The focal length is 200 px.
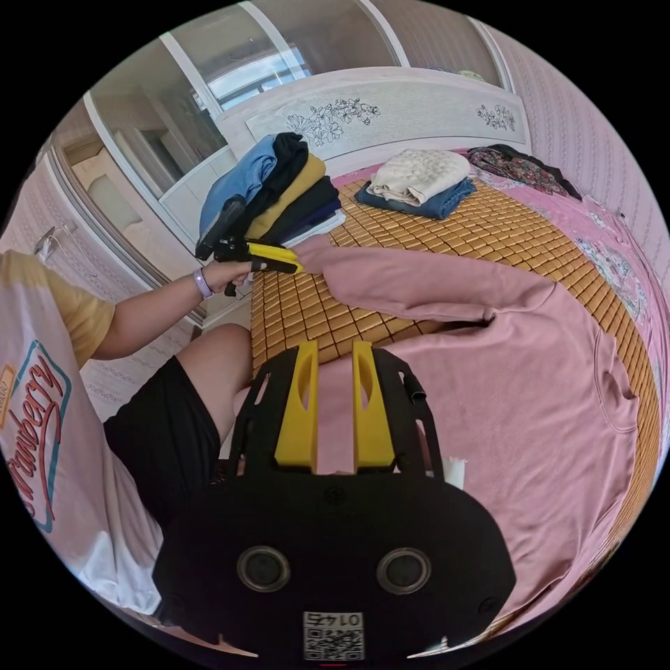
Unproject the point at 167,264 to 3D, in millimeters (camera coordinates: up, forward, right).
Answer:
(576, 1058, -1245)

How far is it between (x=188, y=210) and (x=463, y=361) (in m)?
1.298

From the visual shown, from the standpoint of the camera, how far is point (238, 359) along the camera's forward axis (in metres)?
0.327

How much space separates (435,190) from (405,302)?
1.023ft

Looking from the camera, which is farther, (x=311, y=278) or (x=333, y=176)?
(x=333, y=176)

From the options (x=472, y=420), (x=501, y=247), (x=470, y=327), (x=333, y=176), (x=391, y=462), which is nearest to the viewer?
(x=391, y=462)

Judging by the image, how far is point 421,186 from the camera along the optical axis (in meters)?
0.332

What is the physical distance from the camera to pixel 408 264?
308 millimetres

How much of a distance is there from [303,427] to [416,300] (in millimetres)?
264

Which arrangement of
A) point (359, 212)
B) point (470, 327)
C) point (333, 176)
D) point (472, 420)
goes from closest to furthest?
point (472, 420), point (470, 327), point (359, 212), point (333, 176)

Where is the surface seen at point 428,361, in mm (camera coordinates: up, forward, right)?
(-24, 232, 115)

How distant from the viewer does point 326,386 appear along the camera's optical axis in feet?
0.836

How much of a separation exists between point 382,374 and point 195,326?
1678 mm

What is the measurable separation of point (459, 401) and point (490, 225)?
41.0cm

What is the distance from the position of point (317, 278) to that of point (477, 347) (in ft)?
0.991

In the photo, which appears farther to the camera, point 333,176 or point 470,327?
point 333,176

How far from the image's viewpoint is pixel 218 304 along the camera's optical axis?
1.463 meters

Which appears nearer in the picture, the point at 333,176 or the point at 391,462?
the point at 391,462

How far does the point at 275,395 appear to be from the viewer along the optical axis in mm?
80

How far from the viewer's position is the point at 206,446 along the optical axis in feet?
0.836

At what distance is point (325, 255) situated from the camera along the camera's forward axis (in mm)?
366

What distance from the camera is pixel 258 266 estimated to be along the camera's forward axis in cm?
32.2

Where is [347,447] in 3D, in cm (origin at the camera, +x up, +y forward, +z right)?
(-12.3, 21.3, 1.3)
